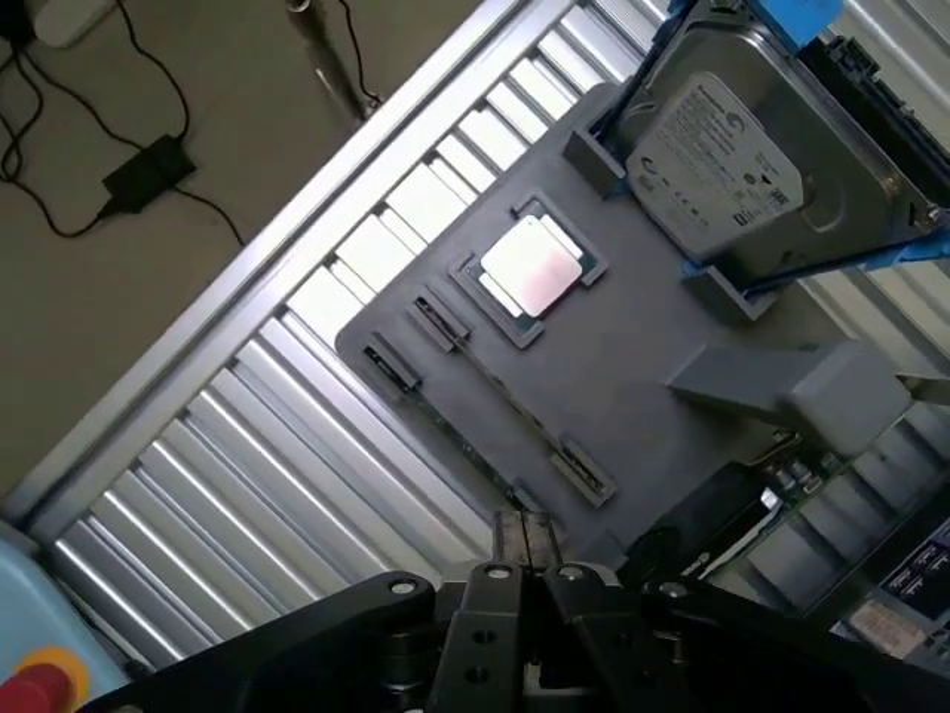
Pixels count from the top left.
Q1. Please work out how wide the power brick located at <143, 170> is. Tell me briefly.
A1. The power brick located at <143, 170> measures 90 millimeters across.

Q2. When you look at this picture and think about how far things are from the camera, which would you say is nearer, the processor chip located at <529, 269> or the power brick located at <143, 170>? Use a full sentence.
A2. Weighing the processor chip located at <529, 269> against the power brick located at <143, 170> for camera distance, the nearer is the processor chip.

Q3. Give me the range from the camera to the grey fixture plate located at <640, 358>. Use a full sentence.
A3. The z-distance from the camera to the grey fixture plate located at <640, 358> is 316 millimeters.

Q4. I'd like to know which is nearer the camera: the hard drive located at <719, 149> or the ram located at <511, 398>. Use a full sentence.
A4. Of the hard drive located at <719, 149> and the ram located at <511, 398>, the shallower in depth is the hard drive.

